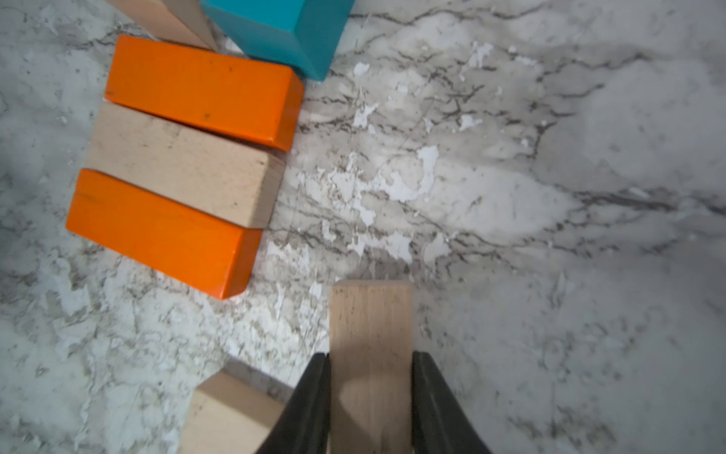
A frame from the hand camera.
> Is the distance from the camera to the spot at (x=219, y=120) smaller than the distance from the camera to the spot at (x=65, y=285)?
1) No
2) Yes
2) Yes
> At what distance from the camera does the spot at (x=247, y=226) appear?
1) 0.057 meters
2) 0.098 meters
2) 0.098 meters
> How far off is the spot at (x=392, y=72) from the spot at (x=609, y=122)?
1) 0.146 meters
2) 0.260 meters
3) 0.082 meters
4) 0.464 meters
3) 0.082 meters
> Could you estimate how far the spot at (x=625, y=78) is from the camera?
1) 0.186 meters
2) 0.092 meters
2) 0.092 meters
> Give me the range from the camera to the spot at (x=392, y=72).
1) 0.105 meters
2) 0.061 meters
1) 0.105 meters
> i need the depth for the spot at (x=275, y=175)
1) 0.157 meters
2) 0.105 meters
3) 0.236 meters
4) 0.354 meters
2) 0.105 meters
